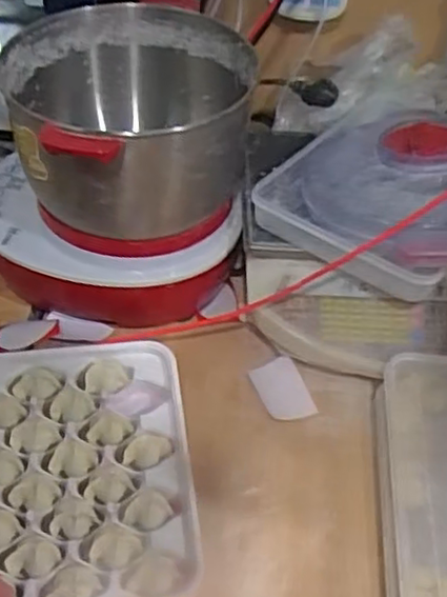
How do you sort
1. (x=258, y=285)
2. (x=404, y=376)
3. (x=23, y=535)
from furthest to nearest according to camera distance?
(x=258, y=285)
(x=404, y=376)
(x=23, y=535)

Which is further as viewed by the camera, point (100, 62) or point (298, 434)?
point (100, 62)

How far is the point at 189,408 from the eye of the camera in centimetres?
72.2

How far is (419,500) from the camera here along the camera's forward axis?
0.599 m

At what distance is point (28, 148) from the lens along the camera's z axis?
66.0cm

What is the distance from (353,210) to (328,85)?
23.7 cm

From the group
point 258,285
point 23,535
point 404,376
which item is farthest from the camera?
point 258,285

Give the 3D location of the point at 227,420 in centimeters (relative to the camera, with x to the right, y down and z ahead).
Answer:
(0.4, 12.6, 71.2)

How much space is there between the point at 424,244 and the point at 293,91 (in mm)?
337

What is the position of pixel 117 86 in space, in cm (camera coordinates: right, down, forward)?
(-12.4, -24.4, 82.4)

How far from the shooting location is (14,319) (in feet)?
2.641

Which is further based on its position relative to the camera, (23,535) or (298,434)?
(298,434)

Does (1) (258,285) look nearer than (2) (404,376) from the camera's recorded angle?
No

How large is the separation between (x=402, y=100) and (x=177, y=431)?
504 mm

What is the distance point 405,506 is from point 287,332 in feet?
0.698

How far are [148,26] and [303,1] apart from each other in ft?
0.615

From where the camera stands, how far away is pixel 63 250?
0.740 meters

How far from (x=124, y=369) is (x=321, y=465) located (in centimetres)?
22.7

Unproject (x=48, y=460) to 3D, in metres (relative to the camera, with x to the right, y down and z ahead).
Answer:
(-0.167, 0.154, 0.652)

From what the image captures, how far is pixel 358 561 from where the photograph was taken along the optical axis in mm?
619

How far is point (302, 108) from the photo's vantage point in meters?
0.892

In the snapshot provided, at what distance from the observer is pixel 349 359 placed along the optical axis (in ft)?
2.358

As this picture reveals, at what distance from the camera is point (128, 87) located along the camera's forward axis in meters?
0.831
